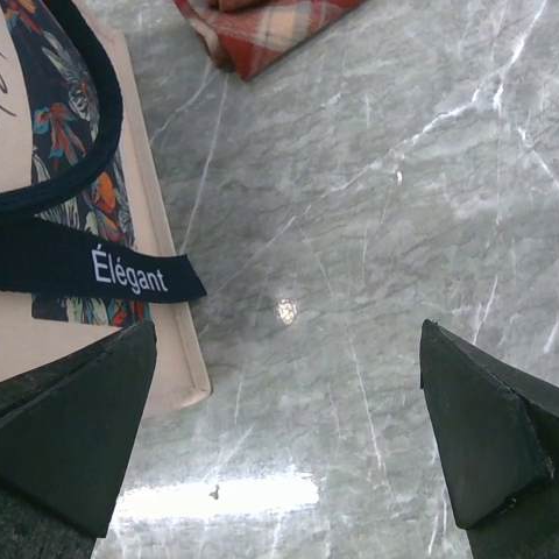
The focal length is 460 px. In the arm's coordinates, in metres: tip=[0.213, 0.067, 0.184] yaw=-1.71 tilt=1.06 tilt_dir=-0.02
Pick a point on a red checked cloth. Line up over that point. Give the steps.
Red checked cloth: at (249, 37)
Spot straight below the gripper: (353, 346)
Gap right in the image ≈ -0.073 m
Gap up in the image ≈ 0.240 m
Image right, in the arm's axes = (cos(yaw), sin(yaw)) = (cos(-1.71), sin(-1.71)) = (-0.139, -0.990)
Image up, in the arm's axes = (-sin(yaw), cos(yaw)) = (0.990, -0.139)
Move = gap right × image right + gap up × image up = -0.073 × (-0.139, -0.990) + 0.240 × (0.990, -0.139) = (0.248, 0.039) m
Target = tip + move = (0.213, 0.067) + (0.248, 0.039) = (0.461, 0.106) m
Distance to move = √(0.248² + 0.039²) = 0.251 m
Already lined up (within 0.02 m)? 0.251 ≥ 0.02, so no
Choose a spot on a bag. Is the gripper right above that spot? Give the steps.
Bag: at (21, 105)
Spot straight below the gripper: (353, 346)
Gap right in the image ≈ -0.142 m
Gap up in the image ≈ 0.115 m
Image right, in the arm's axes = (cos(yaw), sin(yaw)) = (cos(-1.71), sin(-1.71)) = (-0.139, -0.990)
Image up, in the arm's axes = (-sin(yaw), cos(yaw)) = (0.990, -0.139)
Move = gap right × image right + gap up × image up = -0.142 × (-0.139, -0.990) + 0.115 × (0.990, -0.139) = (0.134, 0.125) m
Target = tip + move = (0.213, 0.067) + (0.134, 0.125) = (0.347, 0.192) m
Distance to move = √(0.134² + 0.125²) = 0.183 m
Lined up (within 0.02 m)? 0.183 ≥ 0.02, so no
